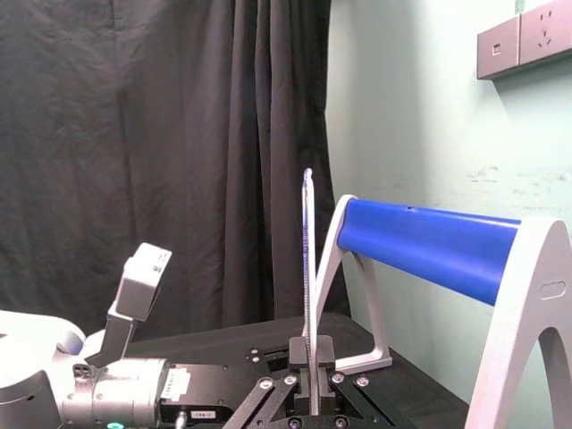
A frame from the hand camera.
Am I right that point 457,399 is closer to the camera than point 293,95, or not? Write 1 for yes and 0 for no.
1

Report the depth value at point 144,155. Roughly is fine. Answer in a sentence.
Point 144,155 is at a depth of 114 centimetres.

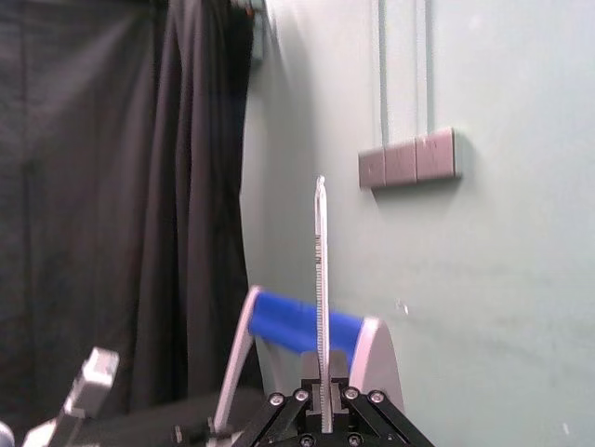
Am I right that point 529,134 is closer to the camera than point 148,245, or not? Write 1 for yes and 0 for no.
1

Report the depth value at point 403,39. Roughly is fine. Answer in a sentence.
Point 403,39 is at a depth of 84 centimetres.

